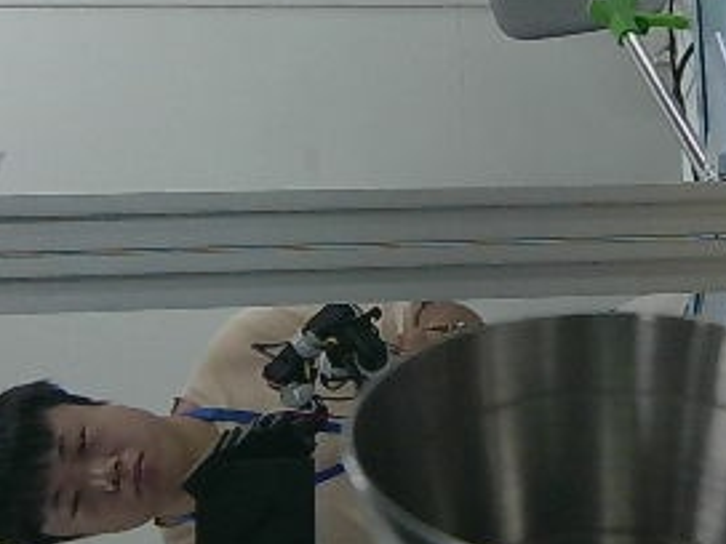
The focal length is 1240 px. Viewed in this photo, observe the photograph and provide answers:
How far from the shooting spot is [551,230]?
2.204ft

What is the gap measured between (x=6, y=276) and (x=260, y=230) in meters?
0.130

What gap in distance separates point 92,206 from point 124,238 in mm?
24

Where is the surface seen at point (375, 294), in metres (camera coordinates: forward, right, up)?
(0.677, 0.007, -0.012)

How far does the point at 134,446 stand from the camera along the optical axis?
1.726 metres

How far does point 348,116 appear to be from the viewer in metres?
2.642

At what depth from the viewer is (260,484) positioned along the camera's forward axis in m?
1.299

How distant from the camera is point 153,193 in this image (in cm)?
67.1

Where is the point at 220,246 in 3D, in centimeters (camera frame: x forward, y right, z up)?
(67.2, -7.5, 1.4)

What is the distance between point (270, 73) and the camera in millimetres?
2637

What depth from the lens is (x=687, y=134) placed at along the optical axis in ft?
3.804

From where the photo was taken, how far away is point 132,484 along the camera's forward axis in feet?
5.603

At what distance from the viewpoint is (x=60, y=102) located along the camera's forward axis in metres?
2.622

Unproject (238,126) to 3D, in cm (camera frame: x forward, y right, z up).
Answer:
(263.3, -25.9, 30.6)

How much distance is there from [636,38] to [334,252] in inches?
28.12
